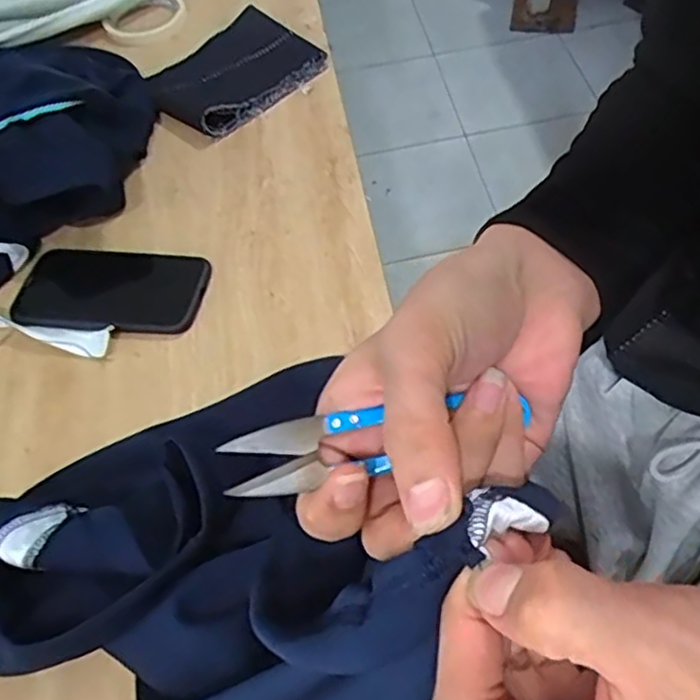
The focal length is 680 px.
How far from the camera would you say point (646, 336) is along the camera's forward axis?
1.291ft

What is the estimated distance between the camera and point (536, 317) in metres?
0.266

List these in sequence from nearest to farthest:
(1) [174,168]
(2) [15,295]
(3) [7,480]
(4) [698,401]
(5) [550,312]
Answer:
(5) [550,312], (4) [698,401], (3) [7,480], (2) [15,295], (1) [174,168]

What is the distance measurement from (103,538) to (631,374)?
32.4 centimetres

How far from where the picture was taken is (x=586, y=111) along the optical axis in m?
1.915

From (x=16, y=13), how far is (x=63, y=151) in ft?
0.871

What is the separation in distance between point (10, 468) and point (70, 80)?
0.363 metres

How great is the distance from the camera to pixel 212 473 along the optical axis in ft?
1.479

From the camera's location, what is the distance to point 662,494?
15.29 inches

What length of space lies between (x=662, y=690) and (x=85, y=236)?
0.612 meters

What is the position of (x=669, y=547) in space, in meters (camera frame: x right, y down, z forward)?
(0.191, 0.118, 0.390)

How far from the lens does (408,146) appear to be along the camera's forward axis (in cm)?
191.5

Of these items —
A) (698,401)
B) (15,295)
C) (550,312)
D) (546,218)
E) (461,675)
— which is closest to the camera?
(461,675)

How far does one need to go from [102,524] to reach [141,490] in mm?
57

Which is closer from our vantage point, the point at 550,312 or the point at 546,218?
the point at 550,312

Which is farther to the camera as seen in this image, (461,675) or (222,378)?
(222,378)

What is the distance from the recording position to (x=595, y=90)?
6.392ft

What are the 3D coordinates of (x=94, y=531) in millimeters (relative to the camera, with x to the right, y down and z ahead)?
(-142, 103, 420)

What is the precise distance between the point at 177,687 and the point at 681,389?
0.323m

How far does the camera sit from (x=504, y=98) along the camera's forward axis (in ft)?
6.321

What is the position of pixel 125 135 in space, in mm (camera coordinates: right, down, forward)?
(-216, -212, 700)

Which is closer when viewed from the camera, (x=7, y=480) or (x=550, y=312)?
(x=550, y=312)

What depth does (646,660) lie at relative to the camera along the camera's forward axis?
17.1 cm
